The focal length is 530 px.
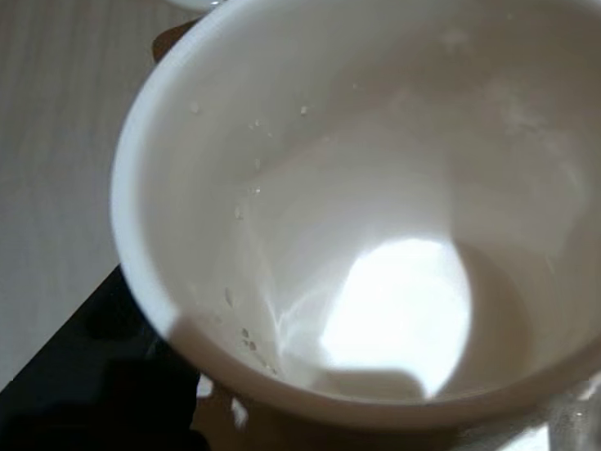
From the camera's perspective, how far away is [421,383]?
15.0 cm

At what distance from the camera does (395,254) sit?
0.545ft

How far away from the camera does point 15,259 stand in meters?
0.206

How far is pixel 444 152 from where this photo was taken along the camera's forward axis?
0.136m

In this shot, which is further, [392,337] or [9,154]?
[9,154]

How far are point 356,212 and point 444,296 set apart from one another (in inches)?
1.47

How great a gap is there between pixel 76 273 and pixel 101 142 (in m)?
0.057

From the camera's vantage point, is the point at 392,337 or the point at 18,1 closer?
the point at 392,337

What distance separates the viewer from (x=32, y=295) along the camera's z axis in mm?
196

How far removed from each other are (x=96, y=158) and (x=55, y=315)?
2.52 inches

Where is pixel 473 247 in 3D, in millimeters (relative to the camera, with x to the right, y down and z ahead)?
(52, 7, 157)

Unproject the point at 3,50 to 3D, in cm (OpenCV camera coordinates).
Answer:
(-13.8, -8.3, 26.8)

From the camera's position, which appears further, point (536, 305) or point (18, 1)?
point (18, 1)

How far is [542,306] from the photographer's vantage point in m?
0.135

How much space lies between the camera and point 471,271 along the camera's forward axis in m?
0.157

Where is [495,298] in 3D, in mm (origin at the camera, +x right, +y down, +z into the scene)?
(57, 22, 151)

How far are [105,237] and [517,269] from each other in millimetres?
141

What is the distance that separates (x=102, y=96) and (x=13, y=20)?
0.272ft

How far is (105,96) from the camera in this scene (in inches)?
9.35

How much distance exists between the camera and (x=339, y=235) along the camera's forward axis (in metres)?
0.159

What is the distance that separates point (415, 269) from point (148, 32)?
0.561 ft
